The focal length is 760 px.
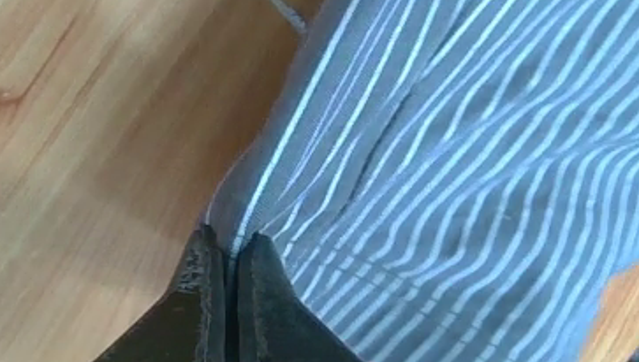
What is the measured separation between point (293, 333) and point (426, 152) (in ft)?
0.30

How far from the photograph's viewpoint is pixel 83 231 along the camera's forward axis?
0.16 meters

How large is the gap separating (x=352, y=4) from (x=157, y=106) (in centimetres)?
4.6

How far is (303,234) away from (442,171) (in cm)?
3.8

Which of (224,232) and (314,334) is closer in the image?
(314,334)

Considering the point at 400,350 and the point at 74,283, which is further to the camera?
the point at 400,350

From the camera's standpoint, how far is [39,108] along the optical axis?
147mm

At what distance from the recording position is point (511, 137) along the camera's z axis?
0.627ft

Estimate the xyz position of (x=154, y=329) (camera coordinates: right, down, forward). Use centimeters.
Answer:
(-2.1, 1.9, 9.4)

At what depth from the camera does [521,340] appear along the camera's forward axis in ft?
0.70

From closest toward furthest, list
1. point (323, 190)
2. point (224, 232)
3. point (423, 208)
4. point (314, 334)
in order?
point (314, 334) → point (224, 232) → point (323, 190) → point (423, 208)

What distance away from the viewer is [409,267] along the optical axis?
7.57 inches

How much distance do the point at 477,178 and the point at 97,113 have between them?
0.09m

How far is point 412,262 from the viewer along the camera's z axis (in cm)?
19.2

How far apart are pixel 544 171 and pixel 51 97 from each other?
125 millimetres

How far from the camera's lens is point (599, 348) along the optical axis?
0.29m

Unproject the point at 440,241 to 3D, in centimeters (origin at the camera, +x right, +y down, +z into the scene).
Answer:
(2.9, 1.5, 19.3)

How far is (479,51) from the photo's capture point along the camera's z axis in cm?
17.6

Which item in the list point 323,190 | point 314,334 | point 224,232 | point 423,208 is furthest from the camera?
point 423,208

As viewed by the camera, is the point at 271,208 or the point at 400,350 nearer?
the point at 271,208

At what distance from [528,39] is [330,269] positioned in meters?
0.07

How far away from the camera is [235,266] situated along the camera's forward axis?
0.405 feet

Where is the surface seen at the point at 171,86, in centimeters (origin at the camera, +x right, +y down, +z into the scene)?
(-3.2, -2.0, 16.0)
